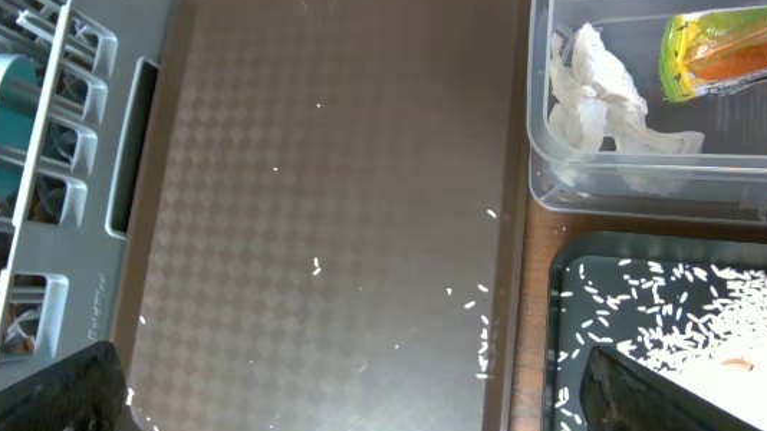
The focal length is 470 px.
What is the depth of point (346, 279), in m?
0.32
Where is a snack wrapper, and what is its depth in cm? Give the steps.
Pixel: (728, 46)
Edge pixels: (730, 9), (741, 88)
Apparent size = sqrt((741 - 730)^2 + (88 - 9)^2) = 80 px
Physical size ≈ 4.4 cm
Depth = focal length * physical size / apparent size = 470 * 4.4 / 80 = 25.9 cm
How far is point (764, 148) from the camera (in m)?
0.25
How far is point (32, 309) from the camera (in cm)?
31.9
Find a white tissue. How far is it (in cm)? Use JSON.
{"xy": [601, 108], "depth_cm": 26.2}
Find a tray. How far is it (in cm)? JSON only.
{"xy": [329, 210], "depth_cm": 33.4}
